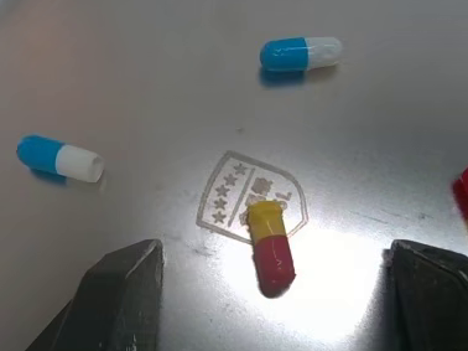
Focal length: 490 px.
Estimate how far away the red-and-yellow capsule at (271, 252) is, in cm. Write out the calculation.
Physical span ~ 2.1 cm
Edges: (261, 201), (280, 293)
Span in pixels = sqrt((280 - 261)**2 + (293 - 201)**2) = 94 px
Distance = focal length * physical span / span in pixels = 490 * 2.1 / 94 = 10.9 cm
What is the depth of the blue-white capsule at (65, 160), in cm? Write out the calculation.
Physical span ~ 1.9 cm
Edges: (17, 147), (102, 170)
Span in pixels = sqrt((102 - 17)**2 + (170 - 147)**2) = 88 px
Distance = focal length * physical span / span in pixels = 490 * 1.9 / 88 = 10.6 cm
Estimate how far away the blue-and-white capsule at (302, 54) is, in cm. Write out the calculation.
Physical span ~ 2.1 cm
Edges: (260, 54), (341, 54)
Span in pixels = 341 - 260 = 81 px
Distance = focal length * physical span / span in pixels = 490 * 2.1 / 81 = 12.7 cm
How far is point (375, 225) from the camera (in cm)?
11.1
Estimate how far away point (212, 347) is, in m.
0.10
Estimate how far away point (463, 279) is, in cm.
8.3
